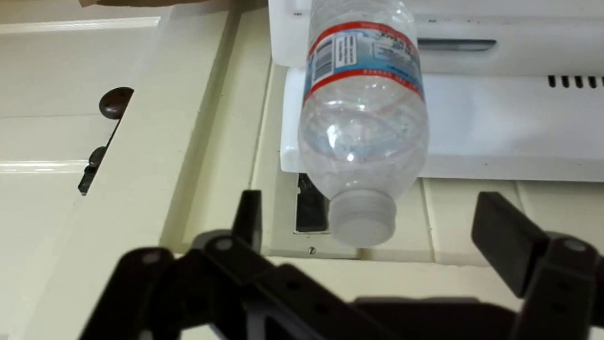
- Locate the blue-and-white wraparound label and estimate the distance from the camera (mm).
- x=367, y=61, 187 mm
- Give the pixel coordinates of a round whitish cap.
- x=362, y=218
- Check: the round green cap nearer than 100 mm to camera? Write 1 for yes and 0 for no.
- This photo doesn't show any round green cap.
